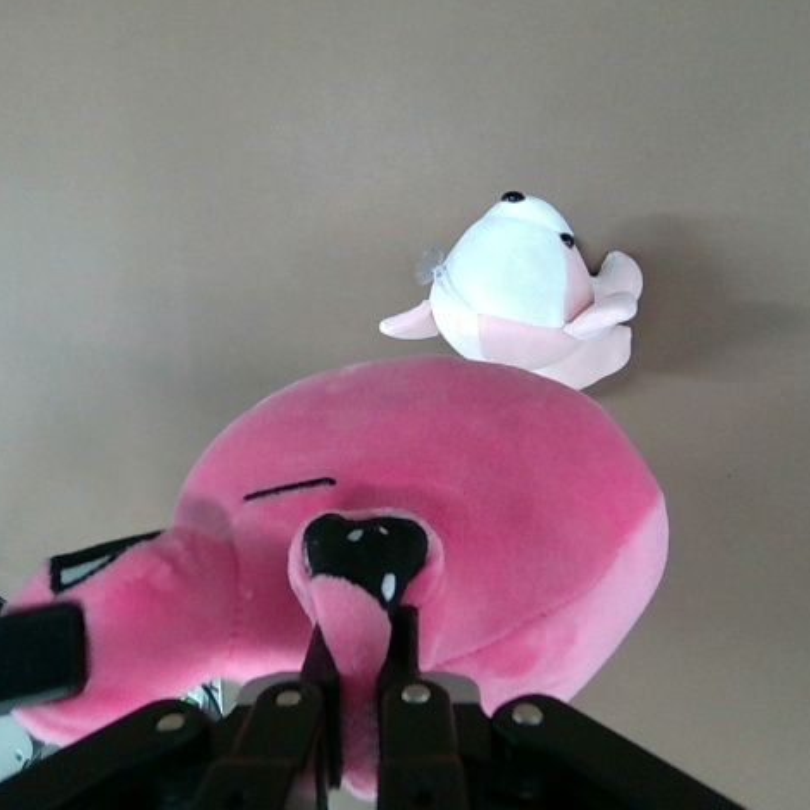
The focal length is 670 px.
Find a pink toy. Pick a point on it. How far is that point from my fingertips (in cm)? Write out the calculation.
Where the fingertips would meet: pixel (368, 641), depth ≈ 16.4 cm
Pink toy: pixel (467, 492), depth ≈ 18.3 cm
Ahead = object depth - fingertip depth = 18.3 - 16.4 = 1.9 cm
Right of the fingertips ≈ 2.6 cm
Down from the fingertips ≈ -3.4 cm
Distance = √(ahead² + right² + down²) = √(1.9² + 2.6² + (-3.4)²) = 4.7 cm
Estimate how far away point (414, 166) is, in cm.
59.6
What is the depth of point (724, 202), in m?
0.470
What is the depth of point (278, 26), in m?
0.638
